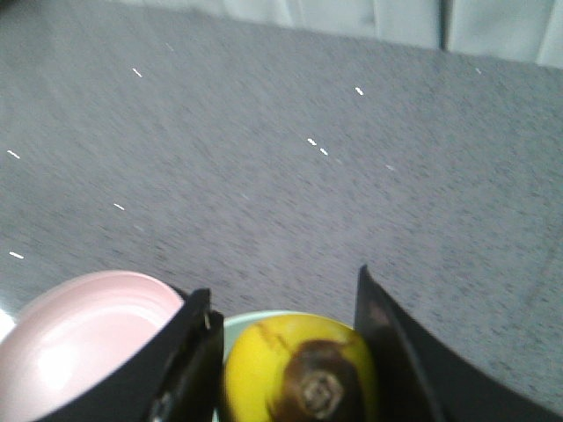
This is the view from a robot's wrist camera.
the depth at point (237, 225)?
425 millimeters.

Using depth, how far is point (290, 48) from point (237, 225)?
291 millimeters.

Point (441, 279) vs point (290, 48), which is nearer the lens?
Point (441, 279).

